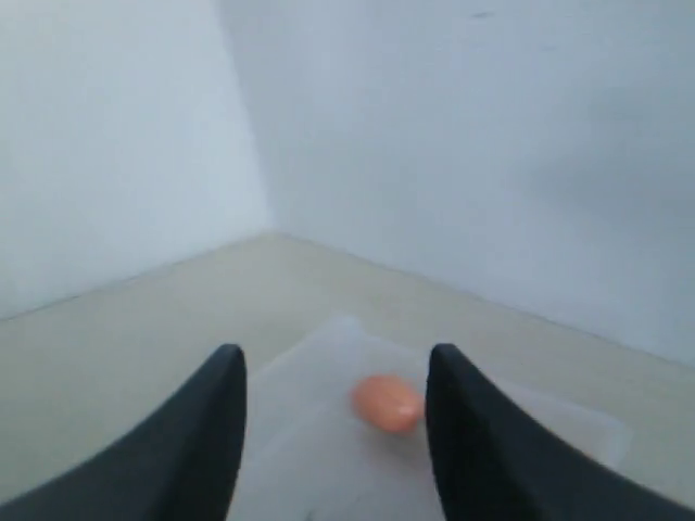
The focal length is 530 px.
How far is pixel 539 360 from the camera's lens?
1.638ft

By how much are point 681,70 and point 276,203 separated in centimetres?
64.1

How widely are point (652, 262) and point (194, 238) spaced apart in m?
0.694

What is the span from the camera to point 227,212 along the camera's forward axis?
3.108 ft

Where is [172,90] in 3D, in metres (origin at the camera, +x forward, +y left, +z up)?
(0.842, 0.272, 0.232)

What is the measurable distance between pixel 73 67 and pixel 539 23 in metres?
0.618

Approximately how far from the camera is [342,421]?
448mm

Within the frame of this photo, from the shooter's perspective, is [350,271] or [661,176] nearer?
[661,176]

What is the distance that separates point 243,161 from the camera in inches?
37.27

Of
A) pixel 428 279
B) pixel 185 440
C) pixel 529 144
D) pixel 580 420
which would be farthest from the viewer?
pixel 428 279

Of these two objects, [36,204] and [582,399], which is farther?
[36,204]

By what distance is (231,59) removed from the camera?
85.7 cm

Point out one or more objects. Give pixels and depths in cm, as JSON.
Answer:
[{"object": "box", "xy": [316, 468], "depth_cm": 40.2}]

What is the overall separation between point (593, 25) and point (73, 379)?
1.948 ft

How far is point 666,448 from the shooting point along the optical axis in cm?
38.0

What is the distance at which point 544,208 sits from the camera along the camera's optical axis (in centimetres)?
51.4

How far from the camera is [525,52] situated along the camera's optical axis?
471 millimetres

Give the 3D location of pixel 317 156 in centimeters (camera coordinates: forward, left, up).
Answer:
(77.1, 4.1, 11.8)
